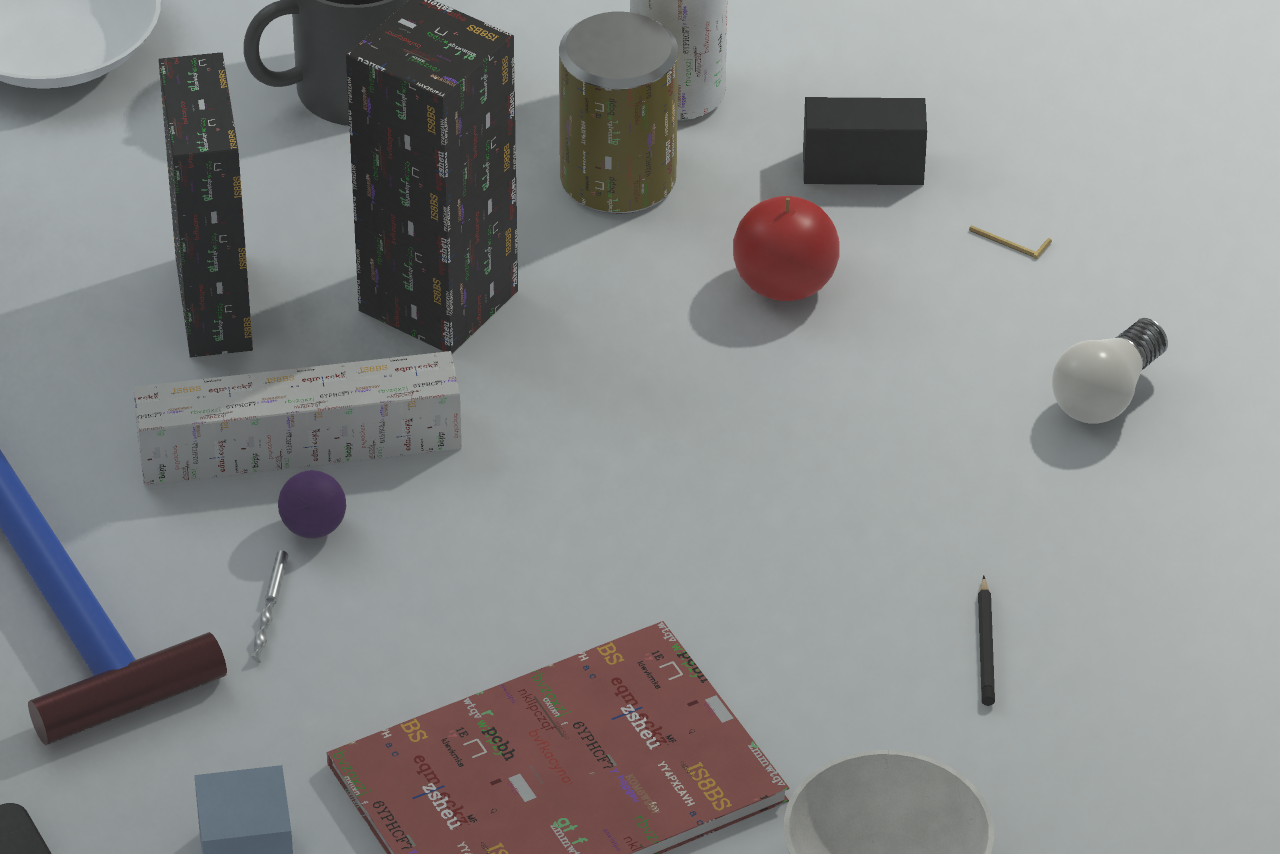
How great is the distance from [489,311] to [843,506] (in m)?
0.267

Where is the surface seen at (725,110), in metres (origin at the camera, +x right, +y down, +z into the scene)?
(0.055, -0.205, 2.985)

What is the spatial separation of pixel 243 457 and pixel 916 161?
48.7 centimetres

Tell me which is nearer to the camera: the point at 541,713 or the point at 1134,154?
the point at 541,713

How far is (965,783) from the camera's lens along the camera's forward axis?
2.510 meters

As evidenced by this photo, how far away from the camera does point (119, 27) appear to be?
3.031 metres

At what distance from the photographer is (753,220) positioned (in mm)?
2824

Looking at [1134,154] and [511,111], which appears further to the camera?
[1134,154]

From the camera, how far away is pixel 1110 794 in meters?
2.561

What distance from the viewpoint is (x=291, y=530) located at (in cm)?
268.8

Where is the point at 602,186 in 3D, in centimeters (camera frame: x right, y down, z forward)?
(-2.3, -15.1, 289.2)

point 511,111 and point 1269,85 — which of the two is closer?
point 511,111

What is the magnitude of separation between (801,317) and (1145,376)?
214 mm

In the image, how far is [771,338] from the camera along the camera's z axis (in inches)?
111.36

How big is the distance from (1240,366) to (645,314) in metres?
0.365

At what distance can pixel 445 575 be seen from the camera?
2681 millimetres

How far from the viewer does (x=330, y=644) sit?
8.664 ft
